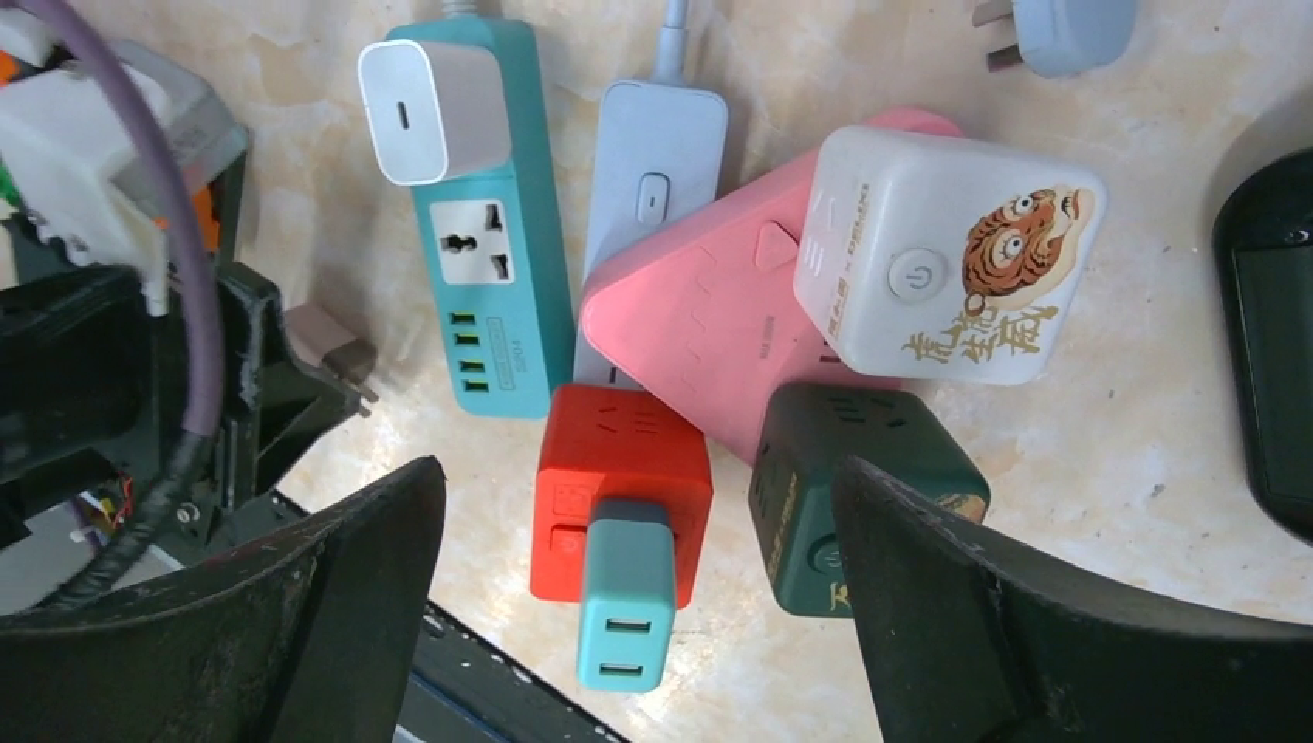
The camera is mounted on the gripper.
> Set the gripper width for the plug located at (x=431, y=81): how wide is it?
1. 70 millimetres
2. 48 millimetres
2. 48 millimetres
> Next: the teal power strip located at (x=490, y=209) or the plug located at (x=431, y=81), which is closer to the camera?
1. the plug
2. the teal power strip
1. the plug
